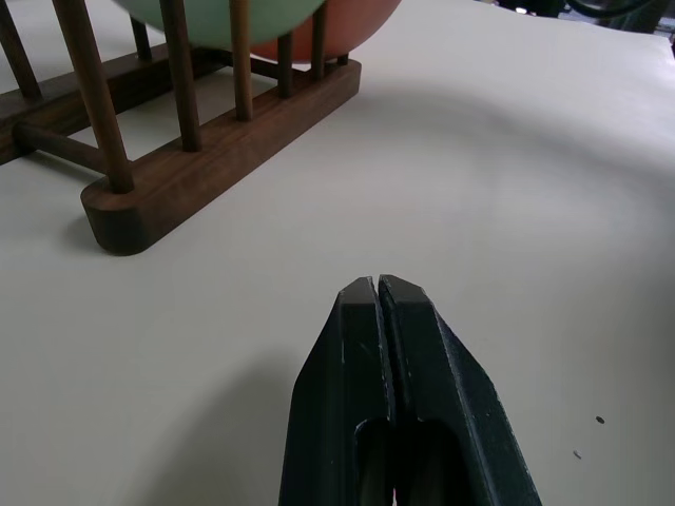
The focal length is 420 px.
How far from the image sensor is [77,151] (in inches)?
6.99

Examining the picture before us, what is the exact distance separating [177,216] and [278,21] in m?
0.112

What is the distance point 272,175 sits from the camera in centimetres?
20.6

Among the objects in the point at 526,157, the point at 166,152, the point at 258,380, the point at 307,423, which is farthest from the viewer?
the point at 526,157

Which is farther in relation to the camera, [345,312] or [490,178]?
[490,178]

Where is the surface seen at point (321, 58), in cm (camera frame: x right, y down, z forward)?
(-0.9, -11.9, 25.0)

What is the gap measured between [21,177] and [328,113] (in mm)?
168

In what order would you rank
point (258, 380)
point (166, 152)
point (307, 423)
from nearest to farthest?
point (307, 423) < point (258, 380) < point (166, 152)

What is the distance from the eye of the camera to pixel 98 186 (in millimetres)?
156

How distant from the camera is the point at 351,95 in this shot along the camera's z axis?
0.946 feet

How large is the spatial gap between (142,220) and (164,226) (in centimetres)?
1.0

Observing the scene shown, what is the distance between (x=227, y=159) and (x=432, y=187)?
0.331 ft

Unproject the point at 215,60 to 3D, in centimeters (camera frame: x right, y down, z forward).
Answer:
(-8.7, -14.0, 29.6)

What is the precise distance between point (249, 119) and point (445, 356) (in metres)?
0.174

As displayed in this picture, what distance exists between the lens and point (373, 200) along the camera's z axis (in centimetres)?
19.7

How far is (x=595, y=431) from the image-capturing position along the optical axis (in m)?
0.115

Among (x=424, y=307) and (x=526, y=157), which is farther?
(x=526, y=157)

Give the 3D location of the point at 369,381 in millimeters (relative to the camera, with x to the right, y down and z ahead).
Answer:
(5, 19, 63)

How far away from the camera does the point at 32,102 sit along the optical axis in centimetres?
20.4

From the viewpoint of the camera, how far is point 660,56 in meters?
0.474

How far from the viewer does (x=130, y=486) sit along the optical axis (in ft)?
0.310

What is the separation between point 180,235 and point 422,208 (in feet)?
0.353
